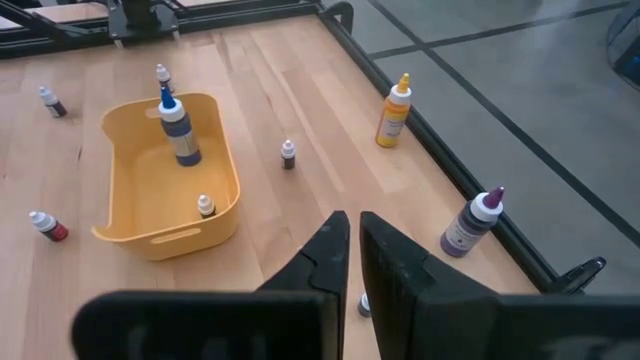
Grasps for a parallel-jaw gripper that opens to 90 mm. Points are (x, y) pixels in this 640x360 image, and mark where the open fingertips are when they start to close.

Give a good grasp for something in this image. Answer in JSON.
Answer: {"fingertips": [[455, 192], [514, 228]]}

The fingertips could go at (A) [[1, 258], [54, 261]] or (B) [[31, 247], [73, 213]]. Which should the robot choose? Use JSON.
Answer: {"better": "B", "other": "misses"}

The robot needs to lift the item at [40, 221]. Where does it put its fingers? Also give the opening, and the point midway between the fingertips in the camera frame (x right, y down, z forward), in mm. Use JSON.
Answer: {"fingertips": [[36, 243], [70, 218]], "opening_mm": 40, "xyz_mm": [-304, 58, 370]}

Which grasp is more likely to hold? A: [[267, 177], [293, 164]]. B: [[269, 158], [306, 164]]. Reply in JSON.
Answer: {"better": "B", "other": "finger_hits_object"}

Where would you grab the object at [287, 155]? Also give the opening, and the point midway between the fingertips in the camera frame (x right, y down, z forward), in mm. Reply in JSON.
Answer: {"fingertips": [[274, 160], [301, 160]], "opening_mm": 37, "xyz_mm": [-42, -27, 457]}

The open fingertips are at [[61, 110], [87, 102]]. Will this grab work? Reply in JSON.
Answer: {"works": false, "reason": "finger_hits_object"}

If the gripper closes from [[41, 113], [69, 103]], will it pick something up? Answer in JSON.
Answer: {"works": true}

